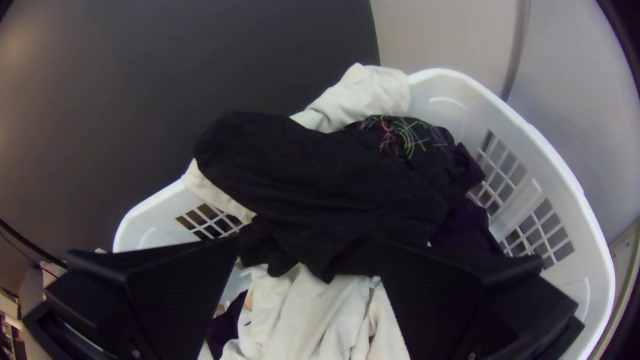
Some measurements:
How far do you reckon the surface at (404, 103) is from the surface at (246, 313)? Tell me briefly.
The surface at (404, 103) and the surface at (246, 313) sit about 33.0 cm from each other.
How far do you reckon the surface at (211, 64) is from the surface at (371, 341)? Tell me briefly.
The surface at (211, 64) and the surface at (371, 341) sit about 73.6 cm from each other.
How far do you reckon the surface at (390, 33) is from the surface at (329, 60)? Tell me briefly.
The surface at (390, 33) and the surface at (329, 60) sit about 24.7 cm from each other.
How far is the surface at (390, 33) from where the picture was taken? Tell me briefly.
In camera coordinates, the surface at (390, 33) has a depth of 63.1 cm.
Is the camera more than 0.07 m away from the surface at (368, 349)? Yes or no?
Yes
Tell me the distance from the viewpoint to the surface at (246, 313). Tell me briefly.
The depth of the surface at (246, 313) is 25.9 cm.
